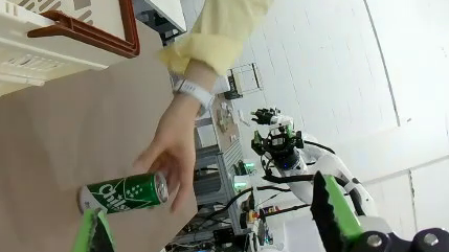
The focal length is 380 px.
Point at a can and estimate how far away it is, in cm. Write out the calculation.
Pixel: (140, 190)
Edge pixels: (119, 179), (126, 211)
Size in the image = √((126 − 119)² + (211 − 179)²) = 33 px
Physical size ≈ 5.0 cm
Distance = focal length × physical size / size in the image = 380 × 5.0 / 33 = 57.6 cm
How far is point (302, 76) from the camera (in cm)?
420.0
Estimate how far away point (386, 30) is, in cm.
388.7
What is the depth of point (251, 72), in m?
3.133
